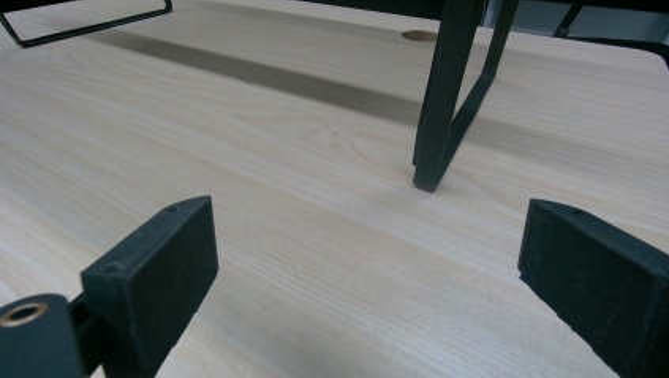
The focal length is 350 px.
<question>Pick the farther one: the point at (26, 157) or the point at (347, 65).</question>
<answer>It would be the point at (347, 65).</answer>
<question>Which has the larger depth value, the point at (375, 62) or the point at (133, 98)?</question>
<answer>The point at (375, 62) is farther.</answer>
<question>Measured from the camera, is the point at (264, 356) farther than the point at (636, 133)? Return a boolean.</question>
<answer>False</answer>
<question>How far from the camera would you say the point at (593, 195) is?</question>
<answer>Maybe 0.162 metres.</answer>
